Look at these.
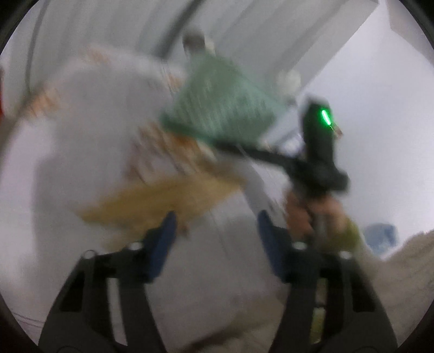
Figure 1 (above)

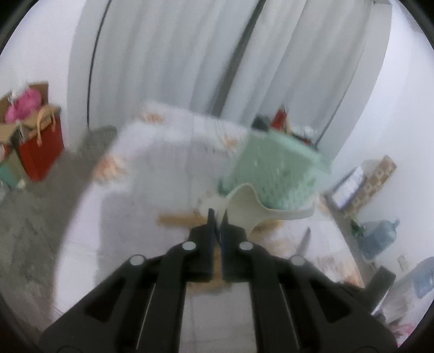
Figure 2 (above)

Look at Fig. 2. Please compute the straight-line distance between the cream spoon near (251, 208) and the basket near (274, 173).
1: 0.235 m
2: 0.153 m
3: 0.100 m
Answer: 2: 0.153 m
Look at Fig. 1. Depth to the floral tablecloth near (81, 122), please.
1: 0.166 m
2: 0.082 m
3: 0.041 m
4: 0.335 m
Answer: 1: 0.166 m
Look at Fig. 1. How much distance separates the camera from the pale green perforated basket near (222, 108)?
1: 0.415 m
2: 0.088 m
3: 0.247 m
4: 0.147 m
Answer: 3: 0.247 m
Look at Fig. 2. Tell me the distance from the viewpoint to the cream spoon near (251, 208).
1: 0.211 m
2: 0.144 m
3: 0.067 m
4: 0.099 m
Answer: 2: 0.144 m
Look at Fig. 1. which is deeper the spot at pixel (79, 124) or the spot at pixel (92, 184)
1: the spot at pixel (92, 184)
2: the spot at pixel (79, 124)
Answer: 2: the spot at pixel (79, 124)
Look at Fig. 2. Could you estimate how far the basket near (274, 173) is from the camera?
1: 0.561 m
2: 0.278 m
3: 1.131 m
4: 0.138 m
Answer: 2: 0.278 m
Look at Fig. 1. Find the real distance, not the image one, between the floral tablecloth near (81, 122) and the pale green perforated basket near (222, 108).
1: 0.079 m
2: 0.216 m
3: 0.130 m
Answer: 2: 0.216 m
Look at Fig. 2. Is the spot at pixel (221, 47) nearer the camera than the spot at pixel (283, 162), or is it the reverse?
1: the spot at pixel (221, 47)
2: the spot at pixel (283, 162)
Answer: 2: the spot at pixel (283, 162)
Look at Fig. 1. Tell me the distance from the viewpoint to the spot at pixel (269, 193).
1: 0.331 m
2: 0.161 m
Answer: 1: 0.331 m
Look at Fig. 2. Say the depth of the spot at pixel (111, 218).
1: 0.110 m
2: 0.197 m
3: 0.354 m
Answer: 2: 0.197 m
